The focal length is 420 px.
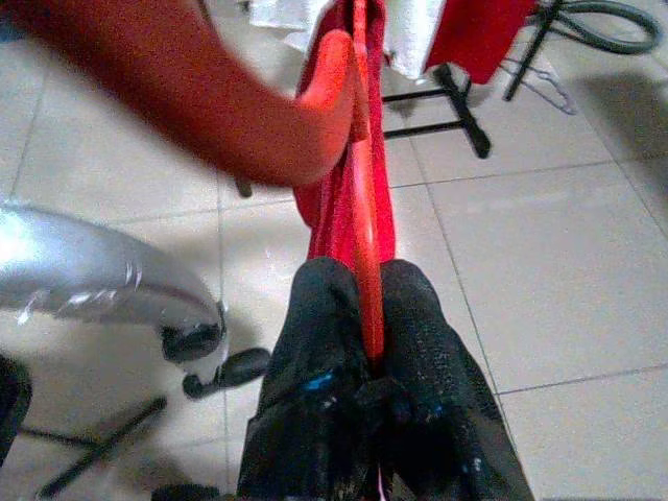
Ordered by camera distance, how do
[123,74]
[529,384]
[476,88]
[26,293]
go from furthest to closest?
[476,88]
[529,384]
[26,293]
[123,74]

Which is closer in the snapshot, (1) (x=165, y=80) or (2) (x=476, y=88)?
(1) (x=165, y=80)

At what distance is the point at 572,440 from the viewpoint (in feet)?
2.702

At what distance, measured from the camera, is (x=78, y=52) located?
0.265 feet

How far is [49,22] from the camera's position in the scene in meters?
0.081

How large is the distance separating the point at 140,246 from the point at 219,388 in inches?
17.87

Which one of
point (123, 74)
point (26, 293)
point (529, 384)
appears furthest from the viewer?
point (529, 384)

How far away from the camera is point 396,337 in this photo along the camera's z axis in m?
0.066

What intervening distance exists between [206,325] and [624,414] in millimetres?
839

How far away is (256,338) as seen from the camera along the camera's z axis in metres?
0.911

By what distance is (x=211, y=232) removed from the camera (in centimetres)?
104.8

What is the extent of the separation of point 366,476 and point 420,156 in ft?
3.760

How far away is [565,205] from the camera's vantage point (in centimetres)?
107.4

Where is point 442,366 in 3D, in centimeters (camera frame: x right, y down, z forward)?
(1.6, 1.7, 6.1)

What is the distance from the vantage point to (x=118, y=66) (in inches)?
3.15

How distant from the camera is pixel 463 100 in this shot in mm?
1206

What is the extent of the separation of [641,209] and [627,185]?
7.4 cm

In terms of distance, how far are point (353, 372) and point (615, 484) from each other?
0.991m

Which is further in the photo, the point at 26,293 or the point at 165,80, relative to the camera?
the point at 26,293

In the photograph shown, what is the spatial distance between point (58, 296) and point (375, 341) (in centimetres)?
41.3

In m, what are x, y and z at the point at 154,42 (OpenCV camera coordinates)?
(-0.035, -0.040, 0.081)

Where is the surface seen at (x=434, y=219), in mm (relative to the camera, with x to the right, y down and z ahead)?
(252, -68, 1054)

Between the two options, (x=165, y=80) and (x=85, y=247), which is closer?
(x=165, y=80)
